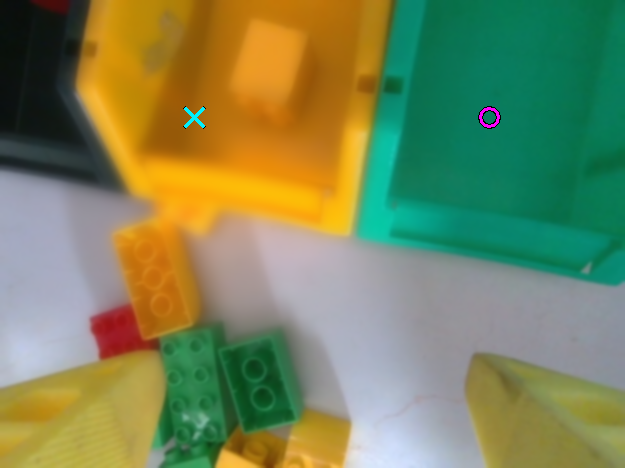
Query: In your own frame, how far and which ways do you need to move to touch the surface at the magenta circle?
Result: 0.093 metres to the right, 0.036 metres up and 0.144 metres forward, relative to the hand.
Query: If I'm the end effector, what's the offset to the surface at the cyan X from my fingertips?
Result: Move 0.072 metres to the left, 0.032 metres up and 0.165 metres forward.
